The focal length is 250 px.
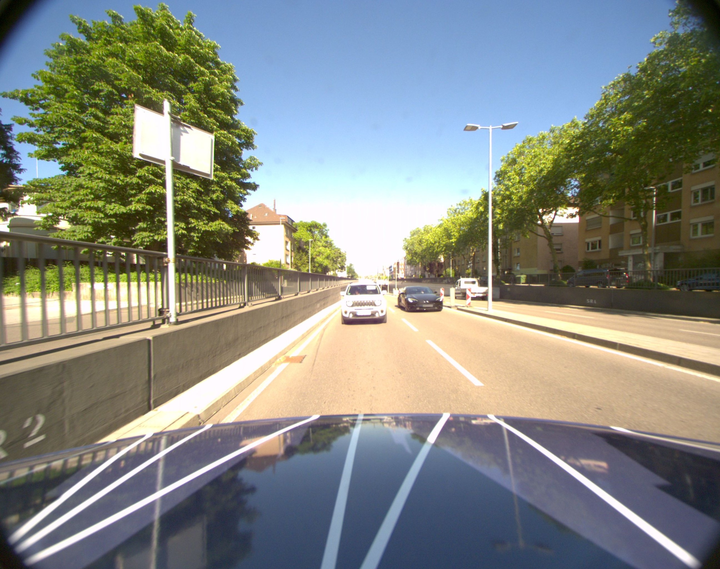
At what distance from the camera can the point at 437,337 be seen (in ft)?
25.3

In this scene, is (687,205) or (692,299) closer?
(692,299)

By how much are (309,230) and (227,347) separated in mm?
55476

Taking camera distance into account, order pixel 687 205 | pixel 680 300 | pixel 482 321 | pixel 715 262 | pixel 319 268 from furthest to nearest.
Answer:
pixel 319 268, pixel 687 205, pixel 715 262, pixel 680 300, pixel 482 321

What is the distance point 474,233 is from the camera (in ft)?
132

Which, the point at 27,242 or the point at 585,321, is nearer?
the point at 585,321

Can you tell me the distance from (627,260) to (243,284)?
37579mm

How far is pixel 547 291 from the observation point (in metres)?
19.6

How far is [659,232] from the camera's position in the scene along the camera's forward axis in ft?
78.7

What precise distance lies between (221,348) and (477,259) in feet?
221

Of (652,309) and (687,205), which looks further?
(687,205)

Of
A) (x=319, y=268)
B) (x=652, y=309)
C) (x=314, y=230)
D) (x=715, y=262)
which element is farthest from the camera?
(x=319, y=268)

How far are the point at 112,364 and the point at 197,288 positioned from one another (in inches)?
77.3

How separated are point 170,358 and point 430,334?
22.4ft

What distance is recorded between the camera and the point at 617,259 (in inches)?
1096

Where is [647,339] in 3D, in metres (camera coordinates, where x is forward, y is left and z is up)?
(7.12, -8.05, -1.48)

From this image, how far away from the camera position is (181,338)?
11.4 feet

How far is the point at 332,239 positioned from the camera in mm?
58455

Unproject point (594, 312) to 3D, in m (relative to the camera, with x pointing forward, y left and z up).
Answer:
(14.93, -13.75, -1.49)

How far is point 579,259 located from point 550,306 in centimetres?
2072

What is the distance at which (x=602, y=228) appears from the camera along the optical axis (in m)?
29.6

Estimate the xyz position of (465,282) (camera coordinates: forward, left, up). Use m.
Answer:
(27.07, -11.16, 0.49)

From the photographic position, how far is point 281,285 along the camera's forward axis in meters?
8.53
